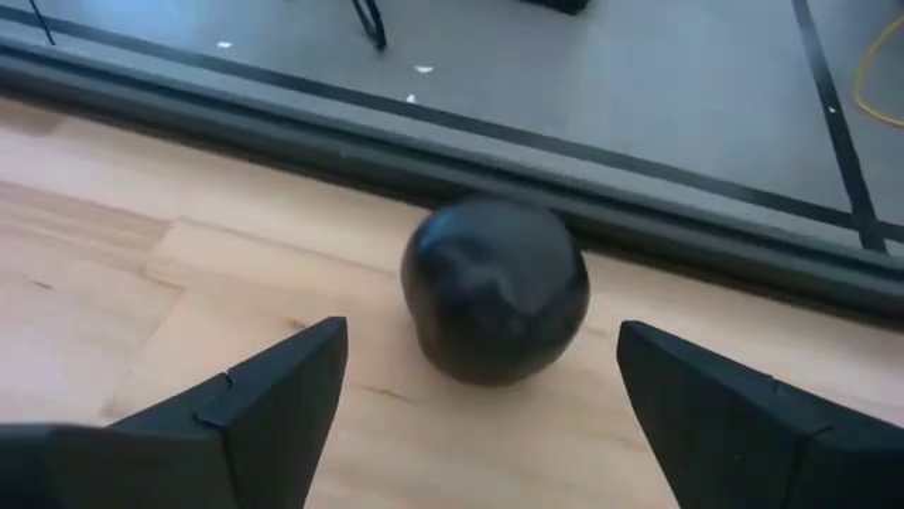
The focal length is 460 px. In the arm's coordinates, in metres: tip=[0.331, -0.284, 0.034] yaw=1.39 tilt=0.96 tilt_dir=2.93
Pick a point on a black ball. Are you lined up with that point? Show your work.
Black ball: pixel (496, 289)
Spot straight below the gripper: (483, 368)
Error right in the picture: about 0.002 m
Error up in the picture: about 0.016 m
Picture right, in the arm's axes = (cos(yaw), sin(yaw)) = (cos(1.39), sin(1.39)) = (0.180, 0.984)
Picture up, in the arm's axes = (-sin(yaw), cos(yaw)) = (-0.984, 0.180)
Move = error right * picture right + error up * picture up = 0.002 * (0.180, 0.984) + 0.016 * (-0.984, 0.180) = (-0.015, 0.005) m
Target = tip + move = (0.331, -0.284) + (-0.015, 0.005) = (0.316, -0.279) m
Length of the move = sqrt((-0.015)^2 + 0.005^2) = 0.016 m
Lined up (within 0.02 m)? 0.016 < 0.02, so yes
